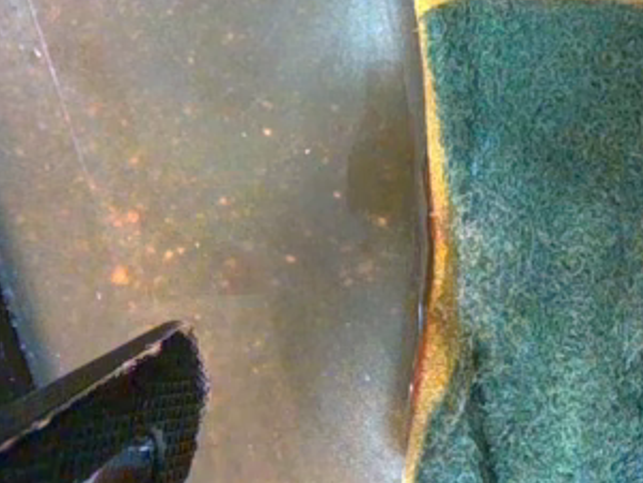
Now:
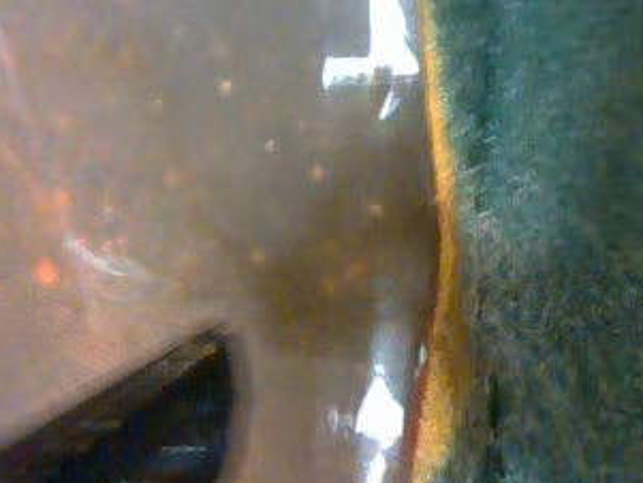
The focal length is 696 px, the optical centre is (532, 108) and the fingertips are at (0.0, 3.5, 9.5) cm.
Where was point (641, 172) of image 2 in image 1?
[572, 198]
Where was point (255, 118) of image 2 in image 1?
[288, 154]
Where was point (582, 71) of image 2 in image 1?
[533, 134]
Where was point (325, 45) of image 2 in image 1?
[343, 98]
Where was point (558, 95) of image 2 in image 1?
[517, 148]
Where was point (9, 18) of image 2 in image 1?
[92, 80]
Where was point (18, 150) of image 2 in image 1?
[98, 182]
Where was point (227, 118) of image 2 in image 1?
[266, 154]
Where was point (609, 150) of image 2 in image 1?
[551, 184]
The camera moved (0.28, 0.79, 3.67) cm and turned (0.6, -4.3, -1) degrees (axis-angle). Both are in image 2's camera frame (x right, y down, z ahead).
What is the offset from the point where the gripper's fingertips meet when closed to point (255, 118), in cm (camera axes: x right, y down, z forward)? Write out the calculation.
Match in image 1: (288, 154)
Lens distortion: small
With the camera's turn undone = (288, 154) rotated by (-0.6, 4.3, 1) degrees = (344, 156)
Parallax in x = 344 - 255 = 89 px
Pixels from centre = 344 - 532 = -188 px
Depth = (focal length * move right - pixels from centre * move ahead) / parallax = (696 * 0.28 - (-188) * 3.67) / 89 = (194.88 - (-689.96)) / 89 = 884.84 / 89 = 9.9 cm
Right of the camera = (x - centre x) * depth / focal length = (255 - 532) * 9.9 / 696 = -3.9 cm
Down from the camera = (y - centre y) * depth / focal length = (118 - 108) * 9.9 / 696 = 0.1 cm
From the fingertips = (right, down, depth) - fingertips = (-3.9, 0.1, 9.9) - (0.0, 3.5, 9.5) = (-3.9, -3.4, 0.4) cm
Is that point where the fingertips would close? no
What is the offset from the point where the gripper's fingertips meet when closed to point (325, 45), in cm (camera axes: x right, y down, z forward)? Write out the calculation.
Match in image 1: (343, 98)
Lens distortion: small
With the camera's turn undone = (343, 98) rotated by (-0.6, 4.3, 1) degrees = (398, 103)
Parallax in x = 398 - 325 = 73 px
Pixels from centre = 398 - 532 = -134 px
Depth = (focal length * move right - pixels from centre * move ahead) / parallax = (696 * 0.28 - (-134) * 3.67) / 73 = (194.88 - (-491.78)) / 73 = 686.66 / 73 = 9.4 cm
Right of the camera = (x - centre x) * depth / focal length = (325 - 532) * 9.4 / 696 = -2.8 cm
Down from the camera = (y - centre y) * depth / focal length = (45 - 108) * 9.4 / 696 = -0.9 cm
From the fingertips = (right, down, depth) - fingertips = (-2.8, -0.9, 9.4) - (0.0, 3.5, 9.5) = (-2.8, -4.4, -0.1) cm
Is that point where the fingertips would close? no
